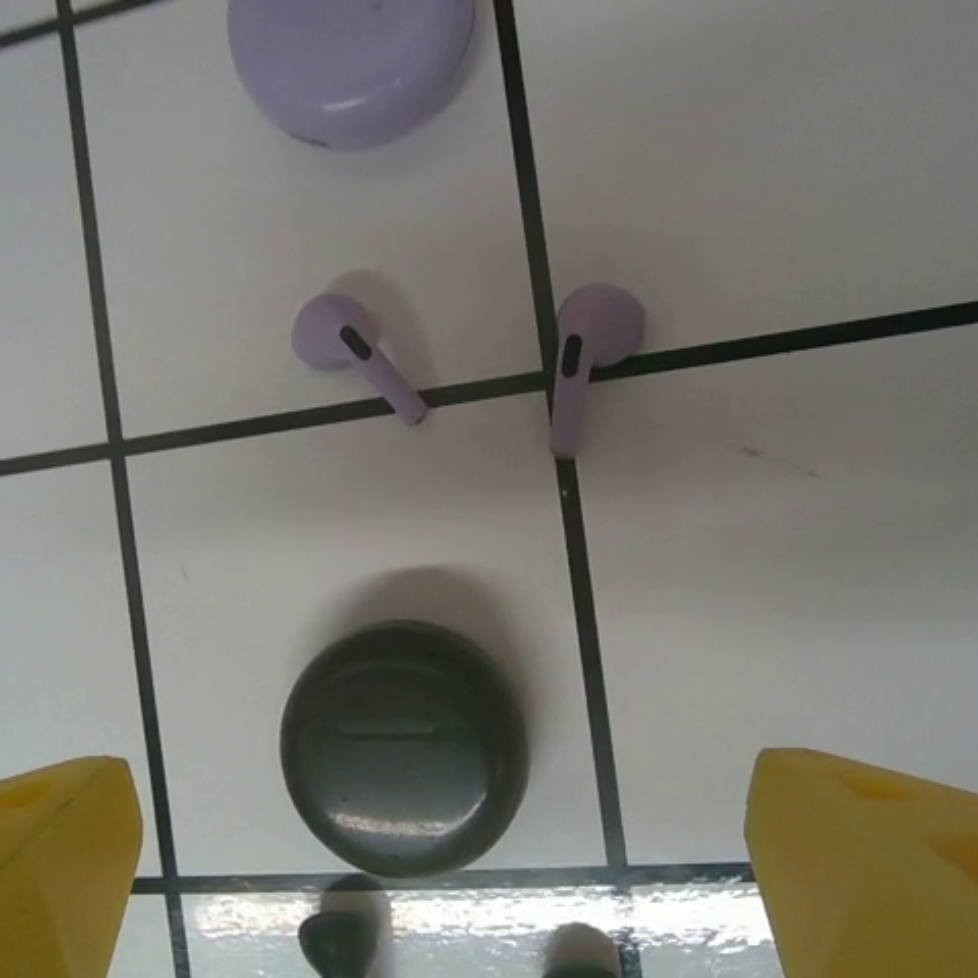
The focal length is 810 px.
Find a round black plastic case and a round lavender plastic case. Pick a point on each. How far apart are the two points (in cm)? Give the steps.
Round black plastic case: at (404, 746), depth ≈ 15.2 cm
Round lavender plastic case: at (353, 62), depth ≈ 14.9 cm
Offset across the image ≈ 12.9 cm
Depth offset = 15.2 - 14.9 = 0.3 cm
Straight-line distance = √(offset across the image² + depth offset²) = √(12.9² + 0.3²) = 12.9 cm
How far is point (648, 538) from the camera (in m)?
0.16
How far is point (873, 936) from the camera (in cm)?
6.8
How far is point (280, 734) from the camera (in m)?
0.16
